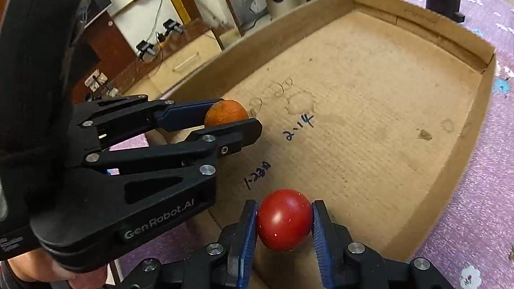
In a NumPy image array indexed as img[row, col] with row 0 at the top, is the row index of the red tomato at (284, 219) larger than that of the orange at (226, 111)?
yes
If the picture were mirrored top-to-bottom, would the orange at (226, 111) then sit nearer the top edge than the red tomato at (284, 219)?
no
